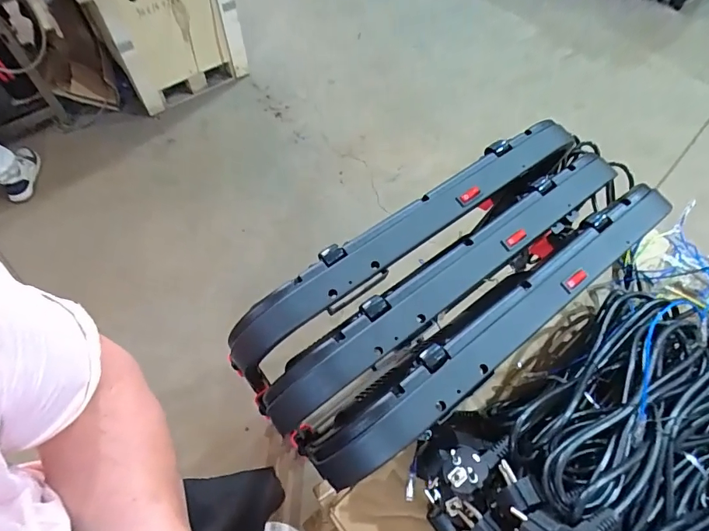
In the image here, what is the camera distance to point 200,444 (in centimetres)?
138.9

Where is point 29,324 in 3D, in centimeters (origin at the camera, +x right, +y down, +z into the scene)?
(-20.1, 3.7, 27.6)

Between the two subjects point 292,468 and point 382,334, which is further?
point 292,468

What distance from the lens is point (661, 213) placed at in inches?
18.33

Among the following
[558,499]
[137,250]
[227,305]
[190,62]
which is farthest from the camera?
[190,62]

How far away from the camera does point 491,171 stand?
1.574ft

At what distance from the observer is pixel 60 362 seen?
29.3cm

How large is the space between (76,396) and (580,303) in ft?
1.74

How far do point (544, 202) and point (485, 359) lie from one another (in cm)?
18.6

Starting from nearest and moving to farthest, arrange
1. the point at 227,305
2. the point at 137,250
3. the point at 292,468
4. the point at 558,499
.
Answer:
the point at 558,499 → the point at 292,468 → the point at 227,305 → the point at 137,250

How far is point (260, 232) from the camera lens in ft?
5.20

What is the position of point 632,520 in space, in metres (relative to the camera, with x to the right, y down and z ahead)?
(0.213, 0.196, 0.343)

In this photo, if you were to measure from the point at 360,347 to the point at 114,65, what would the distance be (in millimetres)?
2293

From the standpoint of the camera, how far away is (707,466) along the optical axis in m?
0.41

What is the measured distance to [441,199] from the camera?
1.522ft

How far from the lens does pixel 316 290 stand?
418 mm

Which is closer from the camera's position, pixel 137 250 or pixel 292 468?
pixel 292 468

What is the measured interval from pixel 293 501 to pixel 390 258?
1.13 metres

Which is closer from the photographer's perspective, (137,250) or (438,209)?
(438,209)

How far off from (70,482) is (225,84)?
6.900 feet

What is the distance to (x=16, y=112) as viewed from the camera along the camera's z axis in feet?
6.35

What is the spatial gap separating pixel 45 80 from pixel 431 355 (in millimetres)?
2272

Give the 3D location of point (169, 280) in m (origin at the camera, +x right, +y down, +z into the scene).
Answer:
(-0.637, 0.052, 1.534)
